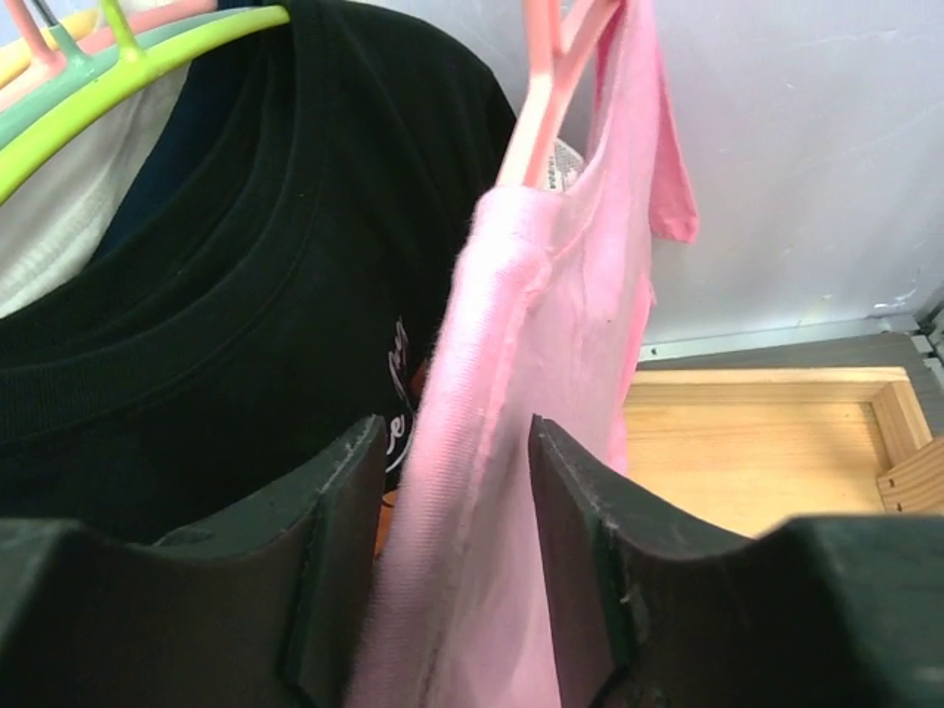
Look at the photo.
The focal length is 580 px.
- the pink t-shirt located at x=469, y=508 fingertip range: 2.3 centimetres
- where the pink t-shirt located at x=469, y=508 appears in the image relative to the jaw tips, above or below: below
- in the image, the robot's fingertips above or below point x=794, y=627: above
